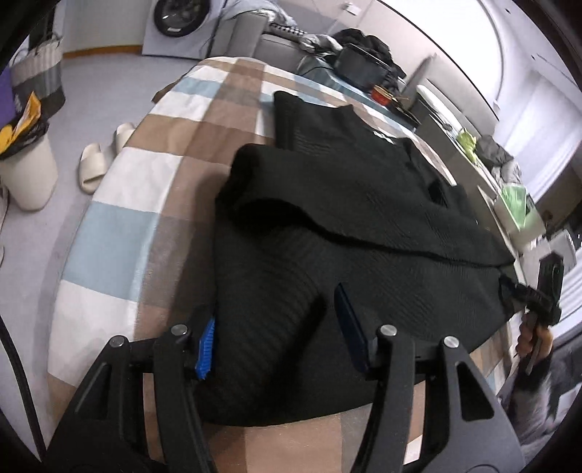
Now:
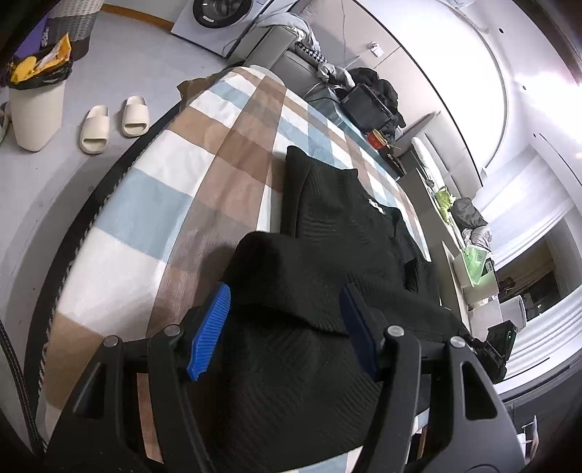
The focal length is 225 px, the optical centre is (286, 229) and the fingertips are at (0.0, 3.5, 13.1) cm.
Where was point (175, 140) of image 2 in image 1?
[134, 155]
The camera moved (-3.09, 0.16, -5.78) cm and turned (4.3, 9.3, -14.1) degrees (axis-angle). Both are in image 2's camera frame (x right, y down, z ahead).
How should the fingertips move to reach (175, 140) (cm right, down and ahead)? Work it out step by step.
Same point in image 1: (134, 155)
Lens distortion: too large to triangulate
Depth by eye ≈ 21.1 cm
Right of the camera ≈ -12.2 cm
Down from the camera ≈ -9.8 cm
From the fingertips = (right, down, depth) − fingertips = (-12.2, -9.8, 21.1) − (0.0, 3.5, 13.1) = (-12.2, -13.3, 8.0) cm
If I closed now, would that point be between the fingertips? no
